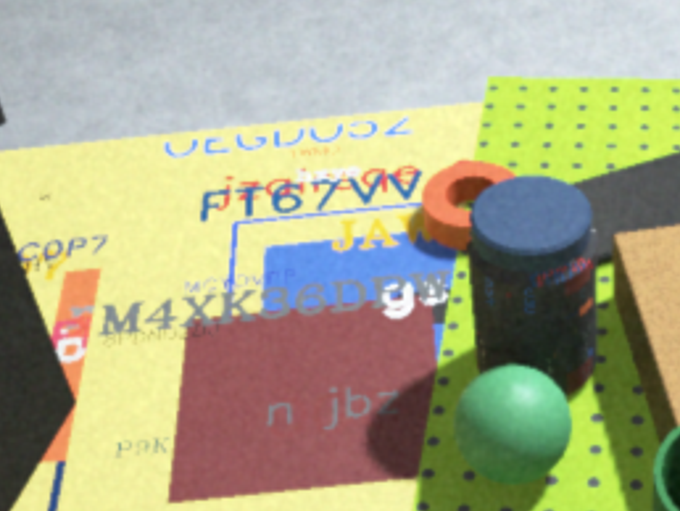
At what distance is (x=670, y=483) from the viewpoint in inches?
21.77

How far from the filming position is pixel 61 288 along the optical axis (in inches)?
31.16

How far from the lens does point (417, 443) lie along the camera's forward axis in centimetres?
66.9

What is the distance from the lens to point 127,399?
2.358 ft

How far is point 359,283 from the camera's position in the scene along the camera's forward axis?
0.76 metres

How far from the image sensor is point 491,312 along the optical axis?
63.9 cm

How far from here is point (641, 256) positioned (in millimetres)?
680

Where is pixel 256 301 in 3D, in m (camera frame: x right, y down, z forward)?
(-0.047, 0.026, 0.761)

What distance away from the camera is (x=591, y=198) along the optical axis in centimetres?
77.6

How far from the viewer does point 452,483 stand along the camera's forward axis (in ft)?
2.12
